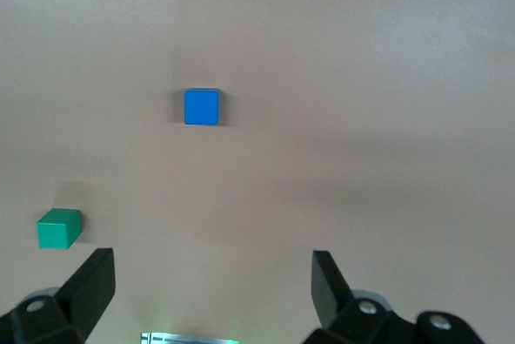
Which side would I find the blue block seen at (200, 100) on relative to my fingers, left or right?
left
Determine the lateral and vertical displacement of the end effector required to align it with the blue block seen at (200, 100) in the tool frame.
1.7 in to the left, then 2.9 in up
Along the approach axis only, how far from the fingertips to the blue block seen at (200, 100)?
~13.4 in
